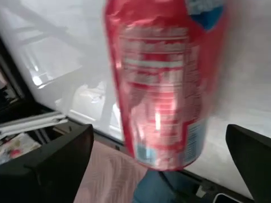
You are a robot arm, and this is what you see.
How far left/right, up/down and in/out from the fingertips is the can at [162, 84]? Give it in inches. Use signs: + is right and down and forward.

[-0.1, -1.3, -0.5]

